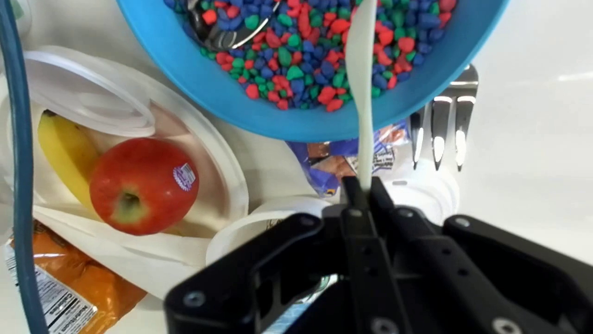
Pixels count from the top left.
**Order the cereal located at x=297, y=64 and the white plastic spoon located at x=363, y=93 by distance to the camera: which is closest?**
the white plastic spoon

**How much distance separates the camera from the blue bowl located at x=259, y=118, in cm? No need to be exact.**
around 19 cm

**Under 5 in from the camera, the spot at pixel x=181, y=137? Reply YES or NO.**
NO

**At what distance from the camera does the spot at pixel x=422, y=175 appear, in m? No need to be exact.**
around 0.25 m

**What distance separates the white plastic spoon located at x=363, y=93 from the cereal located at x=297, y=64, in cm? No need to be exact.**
around 5 cm

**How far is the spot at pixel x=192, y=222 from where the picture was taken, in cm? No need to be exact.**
around 31 cm

